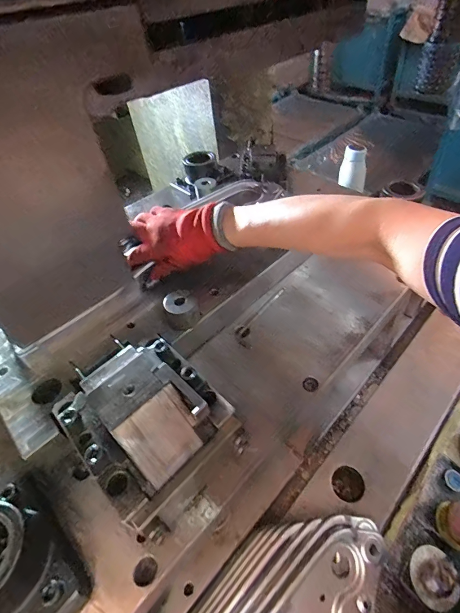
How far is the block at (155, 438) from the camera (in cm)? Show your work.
Edges: (76, 368), (186, 478)
Actual size ≈ 15.7 cm
Size in pixels = √((186 − 76)² + (478 − 368)²) = 156 px
Focal length ≈ 340 px
Depth = focal length × actual size ÷ size in pixels = 340 × 15.7 ÷ 156 = 34.2 cm
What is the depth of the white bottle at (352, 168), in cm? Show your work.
Edges: (357, 144), (350, 190)
Actual size ≈ 12.4 cm
Size in pixels = √((357 − 350)² + (190 − 144)²) = 47 px
Depth = focal length × actual size ÷ size in pixels = 340 × 12.4 ÷ 47 = 89.7 cm
